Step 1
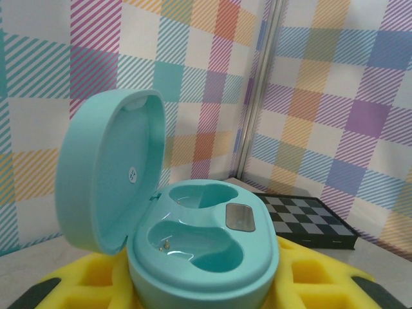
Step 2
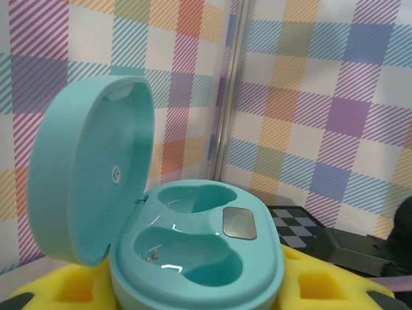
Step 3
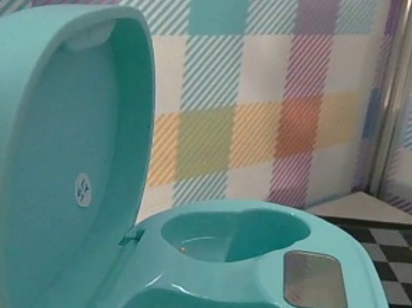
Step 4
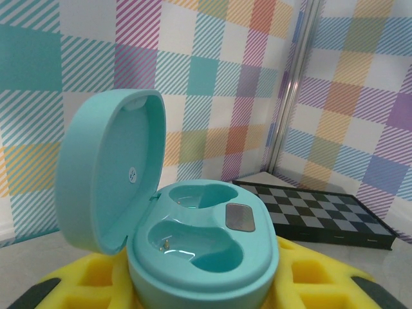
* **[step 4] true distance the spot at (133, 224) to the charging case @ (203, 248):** 22 mm.
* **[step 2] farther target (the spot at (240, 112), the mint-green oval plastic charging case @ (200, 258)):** The spot at (240, 112).
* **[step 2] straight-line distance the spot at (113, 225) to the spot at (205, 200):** 32 mm.
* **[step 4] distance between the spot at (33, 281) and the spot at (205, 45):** 545 mm.
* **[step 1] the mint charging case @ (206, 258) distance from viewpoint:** 67 mm.
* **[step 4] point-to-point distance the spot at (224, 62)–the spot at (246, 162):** 354 mm.
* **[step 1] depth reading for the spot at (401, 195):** 654 mm.
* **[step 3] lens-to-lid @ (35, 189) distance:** 73 mm.
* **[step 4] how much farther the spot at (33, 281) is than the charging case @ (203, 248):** 298 mm.
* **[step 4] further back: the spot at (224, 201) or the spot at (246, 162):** The spot at (246, 162).
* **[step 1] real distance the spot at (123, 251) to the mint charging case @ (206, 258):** 24 mm.
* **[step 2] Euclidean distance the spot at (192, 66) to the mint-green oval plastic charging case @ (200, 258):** 726 mm.
